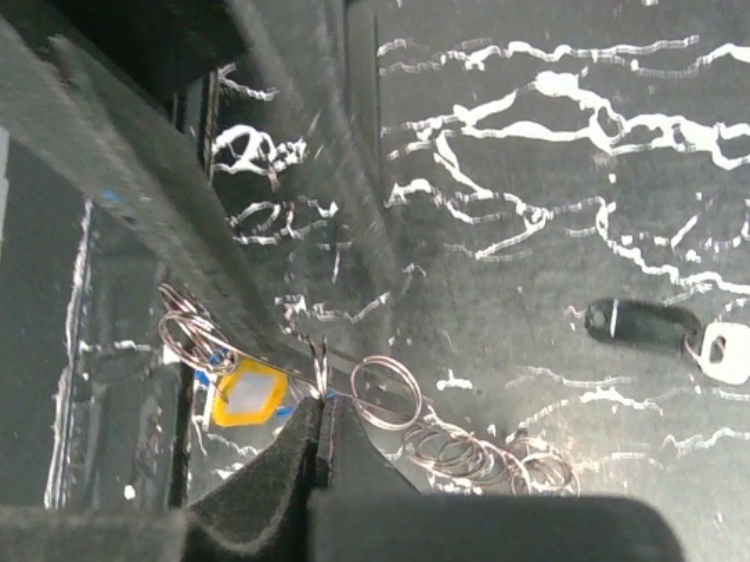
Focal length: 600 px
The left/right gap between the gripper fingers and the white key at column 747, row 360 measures 7.1 in to the right.
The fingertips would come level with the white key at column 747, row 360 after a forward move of 2.9 in.
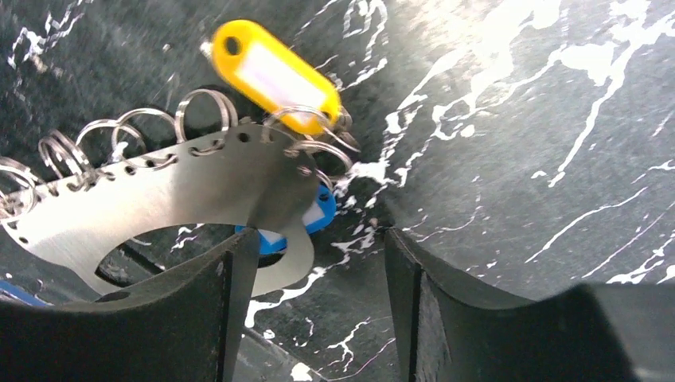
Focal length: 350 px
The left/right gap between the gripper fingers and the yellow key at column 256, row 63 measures 0.8 in to the left.
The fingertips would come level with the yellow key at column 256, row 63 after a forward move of 1.1 in.
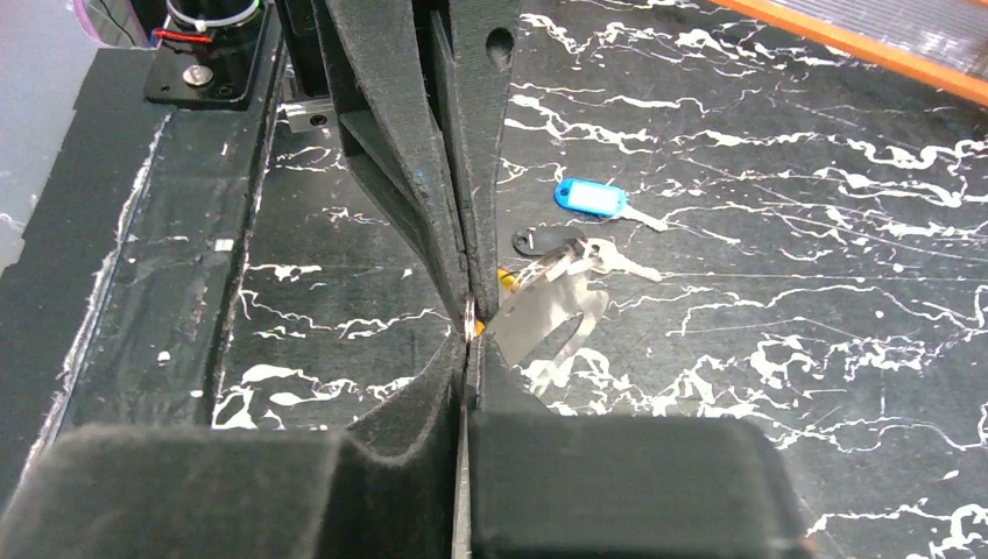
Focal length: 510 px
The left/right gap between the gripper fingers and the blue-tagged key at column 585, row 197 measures 2.9 in to the right.
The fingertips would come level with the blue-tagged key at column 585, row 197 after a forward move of 7.3 in.
